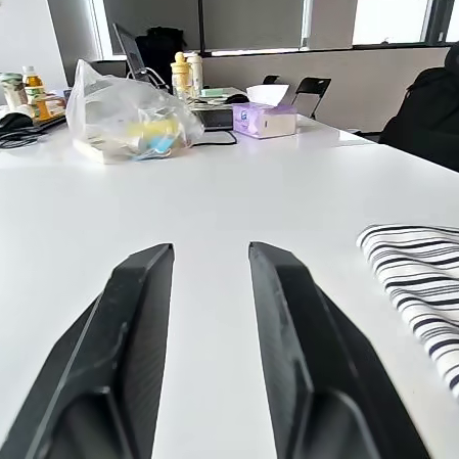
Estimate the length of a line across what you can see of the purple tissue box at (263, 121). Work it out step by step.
True size: about 14.6 cm
Opposite edges: (233, 121), (295, 121)
Apparent size = 295 - 233 = 62 px
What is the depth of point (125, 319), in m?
0.063
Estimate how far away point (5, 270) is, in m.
0.255
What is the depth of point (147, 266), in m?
0.076
